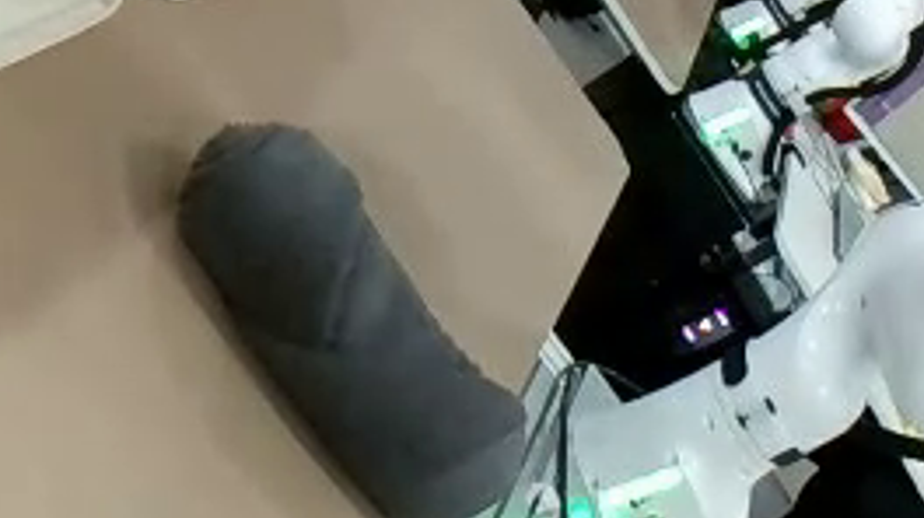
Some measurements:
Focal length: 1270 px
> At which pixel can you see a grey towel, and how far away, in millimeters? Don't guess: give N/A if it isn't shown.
<344, 316>, 555 mm
